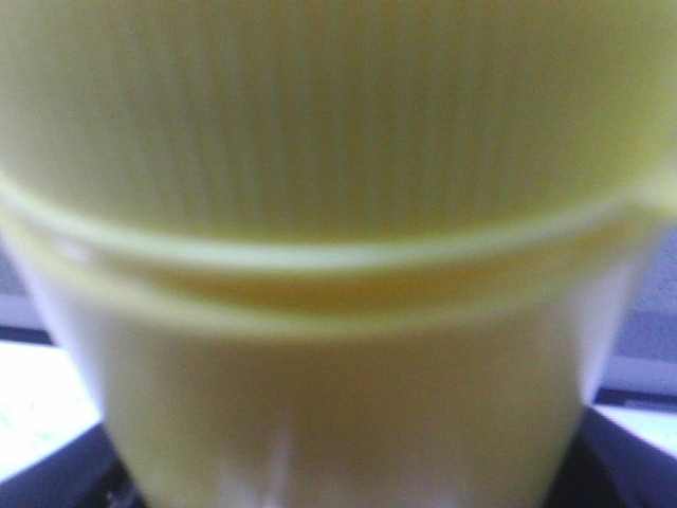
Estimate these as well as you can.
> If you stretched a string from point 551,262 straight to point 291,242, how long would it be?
approx. 6.8 cm
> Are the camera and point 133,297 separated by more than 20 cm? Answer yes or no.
no
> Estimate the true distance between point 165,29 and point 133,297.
approx. 6.8 cm
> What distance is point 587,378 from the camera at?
approx. 13.9 cm
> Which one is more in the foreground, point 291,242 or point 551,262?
point 291,242
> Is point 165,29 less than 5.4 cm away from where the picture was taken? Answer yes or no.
no
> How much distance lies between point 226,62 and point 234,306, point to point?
approx. 4.6 cm
